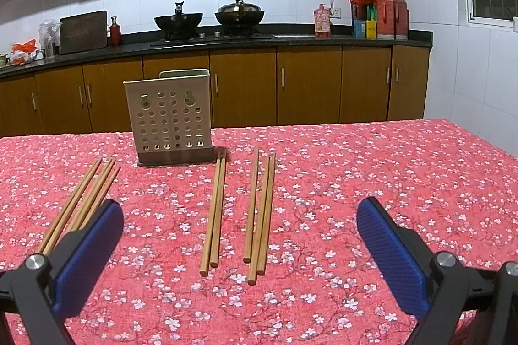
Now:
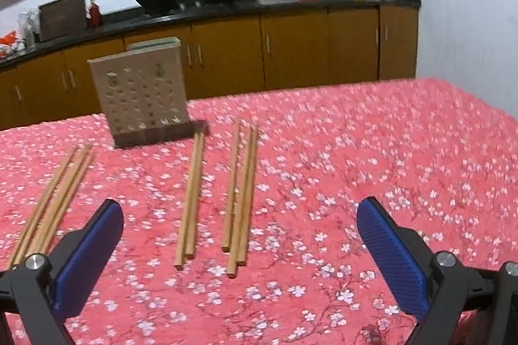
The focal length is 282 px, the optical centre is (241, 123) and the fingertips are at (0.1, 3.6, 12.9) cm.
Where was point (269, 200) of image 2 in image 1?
[285, 221]
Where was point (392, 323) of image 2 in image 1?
[392, 328]
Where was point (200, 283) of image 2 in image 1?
[222, 288]
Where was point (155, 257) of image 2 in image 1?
[181, 264]
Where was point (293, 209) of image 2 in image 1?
[307, 230]
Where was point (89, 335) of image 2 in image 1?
[115, 330]
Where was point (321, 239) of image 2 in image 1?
[331, 256]
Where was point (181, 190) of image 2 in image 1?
[204, 208]
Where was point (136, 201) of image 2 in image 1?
[162, 214]
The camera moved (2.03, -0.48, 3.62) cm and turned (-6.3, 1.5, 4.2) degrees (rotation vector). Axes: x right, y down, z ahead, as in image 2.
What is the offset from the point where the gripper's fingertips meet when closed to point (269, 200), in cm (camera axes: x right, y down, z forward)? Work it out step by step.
Match in image 1: (285, 221)
Lens distortion: too large to triangulate
Estimated depth ~ 28.3 cm
Right of the camera ~ 2.9 cm
Down from the camera ~ 7.9 cm
From the fingertips = (right, down, depth) - fingertips = (2.9, 7.9, 28.3) - (0.1, 3.6, 12.9) = (2.8, 4.3, 15.4) cm
Between the fingers? no
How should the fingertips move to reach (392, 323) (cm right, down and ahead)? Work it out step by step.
Match in image 1: (392, 328)
Lens distortion: significant, but it mostly cancels in the depth
Corrected for the turn = (392, 328) rotated by (6.3, -1.5, -4.2) degrees = (385, 272)
Shift in y = 272 - 323 = -51 px
Pixels from centre = 272 - 123 = 149 px
Depth = (focal length * move down - pixels from centre * move ahead) / shift = (282 * (-0.48) - 149 * 3.62) / (-51) = (-135.36 - 539.38) / (-51) = -674.74 / (-51) = 13.2 cm
Right of the camera ~ 10.1 cm
Down from the camera ~ 13.4 cm
From the fingertips = (right, down, depth) - fingertips = (10.1, 13.4, 13.2) - (0.1, 3.6, 12.9) = (10.0, 9.8, 0.3) cm
Between the fingers? no
